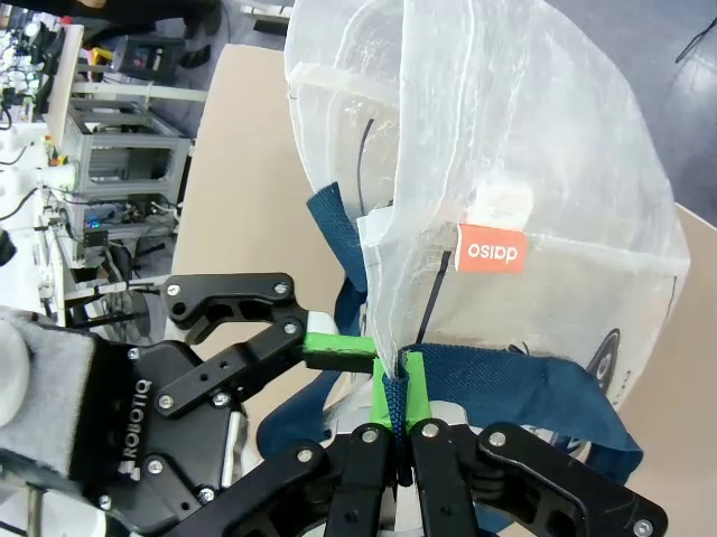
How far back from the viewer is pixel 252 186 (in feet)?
1.760

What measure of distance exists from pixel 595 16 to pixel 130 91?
2012 mm

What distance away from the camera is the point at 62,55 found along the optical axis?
4.950ft

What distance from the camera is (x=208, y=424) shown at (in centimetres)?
13.2

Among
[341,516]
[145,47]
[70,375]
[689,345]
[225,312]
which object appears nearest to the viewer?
[341,516]

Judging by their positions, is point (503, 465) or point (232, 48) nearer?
point (503, 465)

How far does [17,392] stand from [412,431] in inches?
4.75

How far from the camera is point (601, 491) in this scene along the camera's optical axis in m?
0.071

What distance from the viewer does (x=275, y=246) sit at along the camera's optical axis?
0.521m

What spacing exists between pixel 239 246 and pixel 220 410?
46.0cm

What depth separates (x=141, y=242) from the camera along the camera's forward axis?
2654 millimetres

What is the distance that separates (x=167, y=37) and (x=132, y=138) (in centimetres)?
98.4

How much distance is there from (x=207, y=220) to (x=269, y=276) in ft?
1.659

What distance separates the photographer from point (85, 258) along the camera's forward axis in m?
2.254

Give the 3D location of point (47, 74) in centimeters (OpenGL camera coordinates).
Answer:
(-174.6, 113.7, -158.0)

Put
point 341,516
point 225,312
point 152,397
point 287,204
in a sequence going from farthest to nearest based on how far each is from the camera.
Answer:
point 287,204, point 225,312, point 152,397, point 341,516

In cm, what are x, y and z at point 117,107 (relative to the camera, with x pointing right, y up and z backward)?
(-168.4, 117.8, -230.8)

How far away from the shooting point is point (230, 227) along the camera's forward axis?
57.8cm

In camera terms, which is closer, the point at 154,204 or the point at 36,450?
the point at 36,450

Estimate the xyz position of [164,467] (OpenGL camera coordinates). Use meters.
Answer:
(-0.069, -0.067, -0.121)

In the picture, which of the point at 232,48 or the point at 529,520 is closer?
the point at 529,520

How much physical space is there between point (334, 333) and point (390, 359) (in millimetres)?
42

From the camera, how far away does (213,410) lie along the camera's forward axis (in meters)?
0.135
